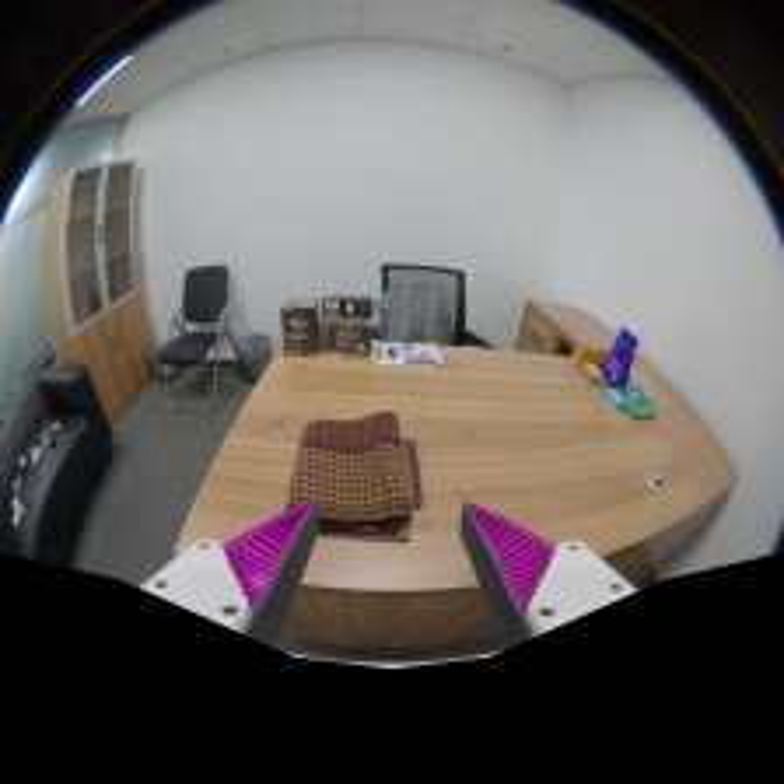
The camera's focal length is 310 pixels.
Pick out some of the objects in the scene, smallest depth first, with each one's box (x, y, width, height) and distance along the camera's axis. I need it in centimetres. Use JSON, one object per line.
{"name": "brown checkered cloth", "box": [287, 413, 137, 129], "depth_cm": 46.0}
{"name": "green packet", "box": [620, 385, 38, 35], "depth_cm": 70.3}
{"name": "brown cardboard box", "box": [280, 298, 38, 59], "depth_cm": 76.2}
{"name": "brown cardboard box", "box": [318, 318, 56, 39], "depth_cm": 80.4}
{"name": "paper booklet", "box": [371, 340, 70, 24], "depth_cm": 88.2}
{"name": "orange box", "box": [570, 343, 39, 25], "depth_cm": 89.1}
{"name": "black mesh office chair", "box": [378, 262, 116, 88], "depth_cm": 128.6}
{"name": "wooden cabinet", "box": [514, 301, 60, 56], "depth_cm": 145.3}
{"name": "black trash bin", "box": [234, 336, 39, 46], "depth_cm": 187.5}
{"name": "black mesh office chair", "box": [158, 266, 76, 147], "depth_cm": 188.3}

